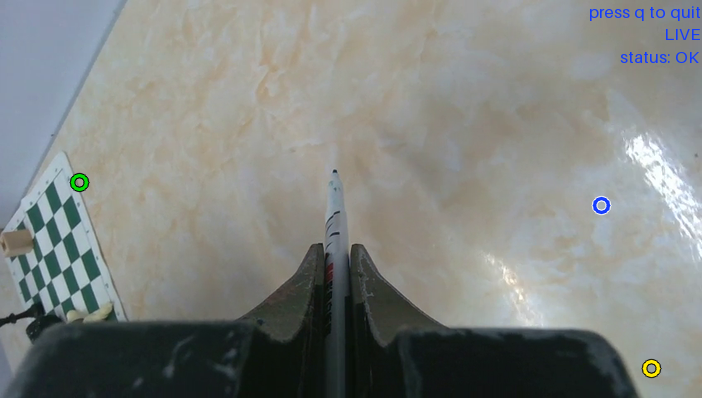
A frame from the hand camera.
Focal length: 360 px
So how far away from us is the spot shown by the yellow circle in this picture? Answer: It's 6.7 inches away.
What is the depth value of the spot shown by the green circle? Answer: 17.6 inches, roughly.
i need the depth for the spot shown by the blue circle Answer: Close to 6.7 inches.
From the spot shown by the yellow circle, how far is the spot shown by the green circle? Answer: I'd say 22.5 inches.
